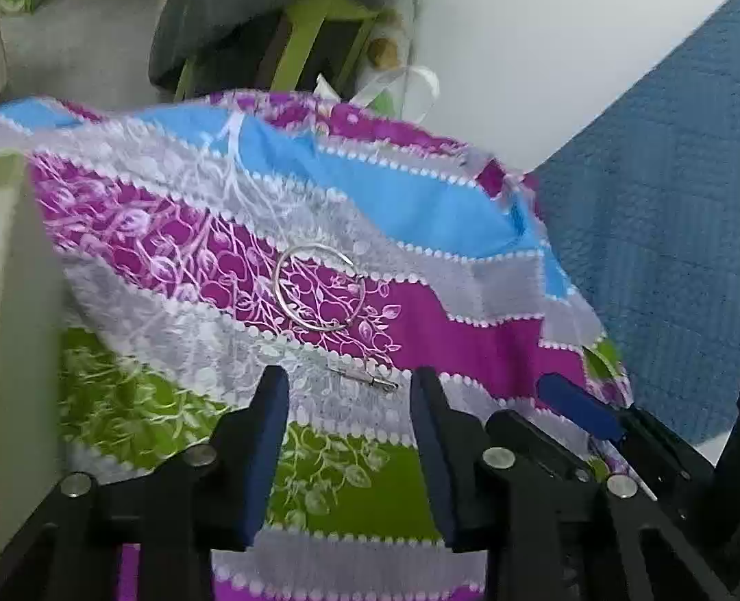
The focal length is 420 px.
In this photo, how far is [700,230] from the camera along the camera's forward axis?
29.3 cm

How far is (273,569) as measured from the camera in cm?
17.8

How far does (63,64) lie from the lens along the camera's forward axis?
710 mm

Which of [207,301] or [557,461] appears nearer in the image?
[557,461]

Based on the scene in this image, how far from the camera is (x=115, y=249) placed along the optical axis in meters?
0.21

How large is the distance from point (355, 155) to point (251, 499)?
297 mm

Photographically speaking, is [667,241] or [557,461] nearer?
[557,461]

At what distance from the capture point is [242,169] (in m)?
0.29

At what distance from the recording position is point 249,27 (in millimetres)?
595

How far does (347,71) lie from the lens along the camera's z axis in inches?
29.58

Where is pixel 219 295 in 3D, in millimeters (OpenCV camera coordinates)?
(-86, -2, 232)

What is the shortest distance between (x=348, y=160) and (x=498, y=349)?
192mm

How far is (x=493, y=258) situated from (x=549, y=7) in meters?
0.41

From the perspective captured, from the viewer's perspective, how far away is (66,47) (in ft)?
2.40

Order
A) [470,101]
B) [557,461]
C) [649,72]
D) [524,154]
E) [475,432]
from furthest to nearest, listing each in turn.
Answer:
[470,101], [524,154], [649,72], [557,461], [475,432]

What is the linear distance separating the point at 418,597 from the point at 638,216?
37.2 centimetres

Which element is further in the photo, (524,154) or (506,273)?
(524,154)

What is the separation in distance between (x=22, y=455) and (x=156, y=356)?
100mm

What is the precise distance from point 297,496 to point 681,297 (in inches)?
14.07

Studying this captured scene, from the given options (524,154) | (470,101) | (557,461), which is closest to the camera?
(557,461)

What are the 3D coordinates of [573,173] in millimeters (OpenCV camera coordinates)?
(219, -130, 396)

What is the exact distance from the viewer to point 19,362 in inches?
4.20

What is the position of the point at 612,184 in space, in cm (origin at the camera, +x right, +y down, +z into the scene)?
(24.6, -11.2, 36.3)
